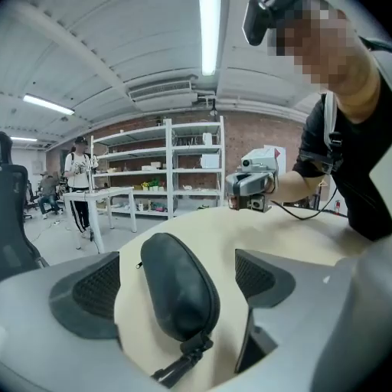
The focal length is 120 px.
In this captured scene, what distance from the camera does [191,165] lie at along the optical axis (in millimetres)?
2662

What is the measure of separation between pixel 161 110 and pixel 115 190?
7.604ft

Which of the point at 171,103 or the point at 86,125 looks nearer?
the point at 171,103

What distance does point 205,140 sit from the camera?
2083 mm

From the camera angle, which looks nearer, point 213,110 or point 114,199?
point 213,110

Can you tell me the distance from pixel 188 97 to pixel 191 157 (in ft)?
4.34

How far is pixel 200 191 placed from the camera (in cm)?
225.8

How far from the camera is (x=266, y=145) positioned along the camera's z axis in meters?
2.60

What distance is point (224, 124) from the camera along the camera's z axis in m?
2.53

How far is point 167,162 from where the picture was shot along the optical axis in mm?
2067

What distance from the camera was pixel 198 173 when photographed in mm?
2716

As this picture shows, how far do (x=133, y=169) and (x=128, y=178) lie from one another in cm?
26.9

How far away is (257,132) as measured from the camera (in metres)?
2.55

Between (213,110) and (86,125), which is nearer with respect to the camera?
(213,110)

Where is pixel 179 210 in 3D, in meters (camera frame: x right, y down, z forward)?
(-0.362, 0.317, 2.541)

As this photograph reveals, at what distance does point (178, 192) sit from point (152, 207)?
747mm

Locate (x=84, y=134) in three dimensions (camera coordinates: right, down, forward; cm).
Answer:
(-368.5, -210.4, 254.2)

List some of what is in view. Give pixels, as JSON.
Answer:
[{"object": "case", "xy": [175, 288]}]
